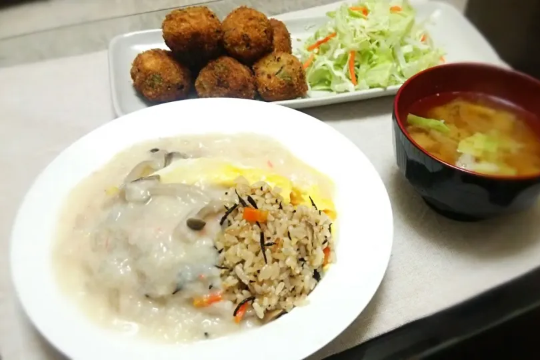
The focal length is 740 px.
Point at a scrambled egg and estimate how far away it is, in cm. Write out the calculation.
Location: (232, 172)
Opposite edges: (155, 172), (332, 201)
Size in pixels = √((332 - 155)² + (201 - 172)²) = 179 px
Real size ≈ 11.1 cm
Depth = focal length · real size / size in pixels = 740 · 11.1 / 179 = 45.9 cm
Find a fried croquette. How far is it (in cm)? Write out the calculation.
Location: (193, 35)
Opposite edges: (171, 11), (213, 57)
Size in pixels = √((213 - 171)² + (57 - 11)²) = 62 px
Real size ≈ 4.7 cm
Depth = focal length · real size / size in pixels = 740 · 4.7 / 62 = 56.1 cm
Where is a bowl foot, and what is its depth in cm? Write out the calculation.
Location: (451, 213)
Opposite edges: (422, 199), (479, 221)
Size in pixels = √((479 - 422)² + (221 - 199)²) = 61 px
Real size ≈ 3.9 cm
Depth = focal length · real size / size in pixels = 740 · 3.9 / 61 = 47.3 cm
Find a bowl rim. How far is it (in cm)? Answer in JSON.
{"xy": [523, 77], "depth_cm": 49.8}
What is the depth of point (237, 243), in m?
0.41
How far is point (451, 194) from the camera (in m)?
0.44
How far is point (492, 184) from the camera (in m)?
0.42
